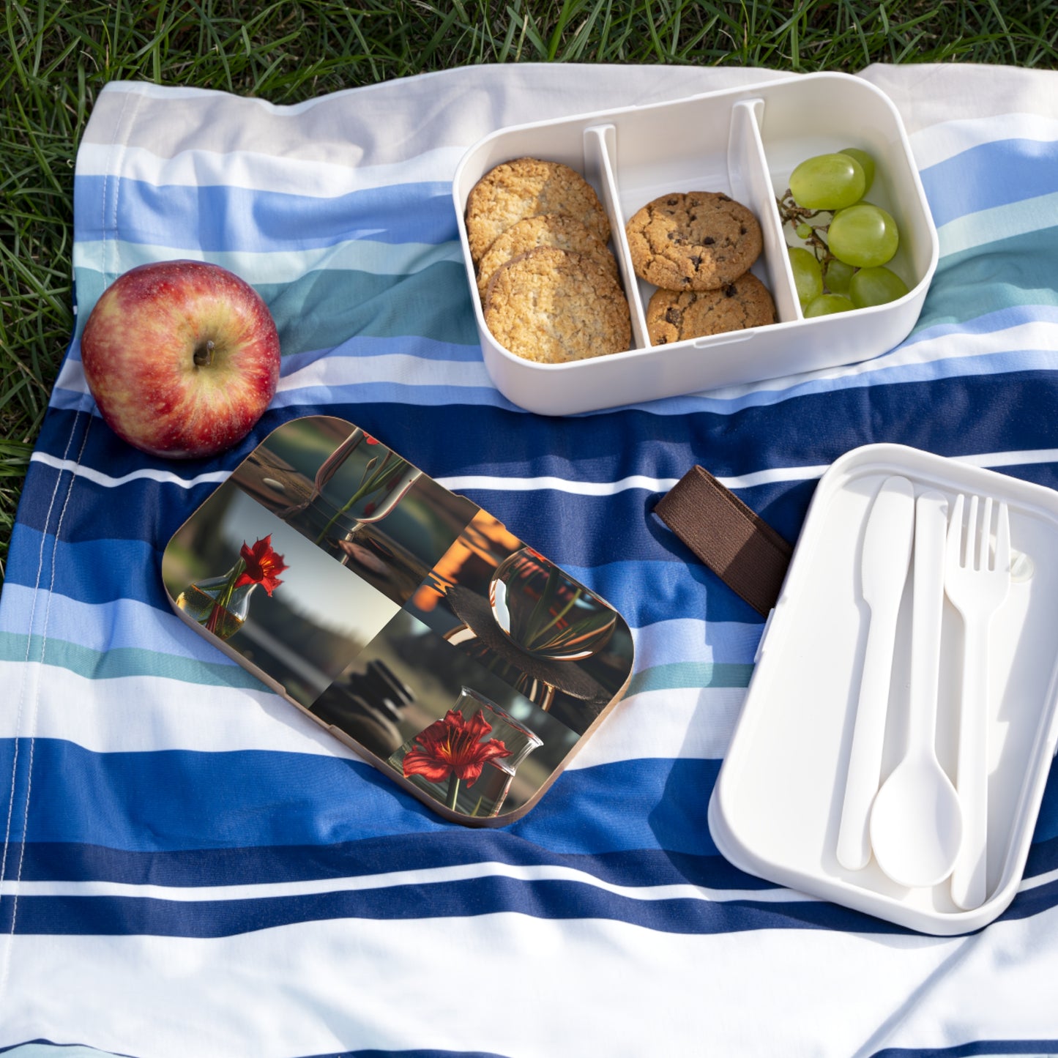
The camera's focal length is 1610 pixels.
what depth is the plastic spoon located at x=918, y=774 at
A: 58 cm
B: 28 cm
A
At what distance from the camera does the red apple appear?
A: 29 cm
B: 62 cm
B
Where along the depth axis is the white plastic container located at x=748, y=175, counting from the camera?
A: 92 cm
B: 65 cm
B
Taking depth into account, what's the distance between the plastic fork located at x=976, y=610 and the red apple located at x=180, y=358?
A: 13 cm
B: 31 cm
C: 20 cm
B
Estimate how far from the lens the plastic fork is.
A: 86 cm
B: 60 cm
B
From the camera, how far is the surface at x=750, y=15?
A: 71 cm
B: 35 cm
A
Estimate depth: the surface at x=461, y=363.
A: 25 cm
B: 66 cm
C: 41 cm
B
